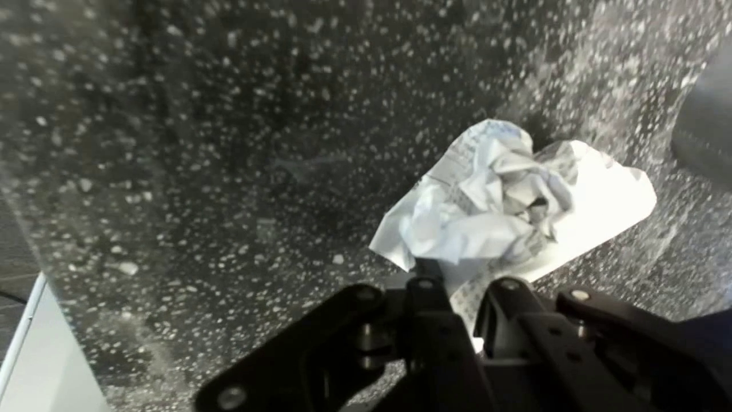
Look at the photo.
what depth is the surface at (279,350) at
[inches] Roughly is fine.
4in
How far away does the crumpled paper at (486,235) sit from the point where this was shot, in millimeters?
136mm
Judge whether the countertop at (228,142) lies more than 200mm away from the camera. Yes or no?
no
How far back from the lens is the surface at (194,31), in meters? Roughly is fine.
0.10m
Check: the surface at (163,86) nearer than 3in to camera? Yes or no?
no
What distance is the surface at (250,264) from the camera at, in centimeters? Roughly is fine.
16cm
